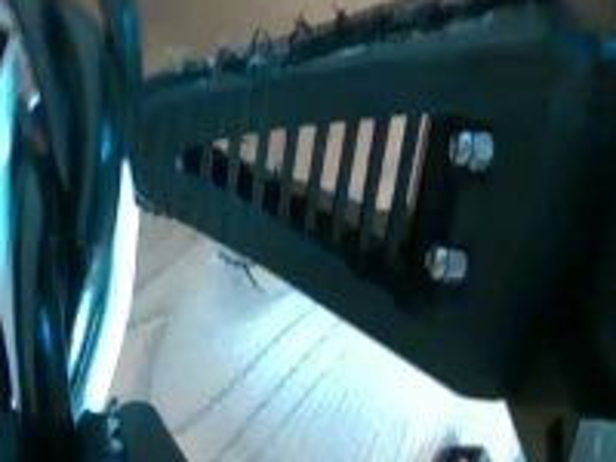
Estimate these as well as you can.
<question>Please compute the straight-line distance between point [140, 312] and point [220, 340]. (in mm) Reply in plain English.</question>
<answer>About 57 mm.</answer>
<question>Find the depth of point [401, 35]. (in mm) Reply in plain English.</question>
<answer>Around 169 mm.</answer>
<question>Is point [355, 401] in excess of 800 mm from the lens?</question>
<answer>nope</answer>
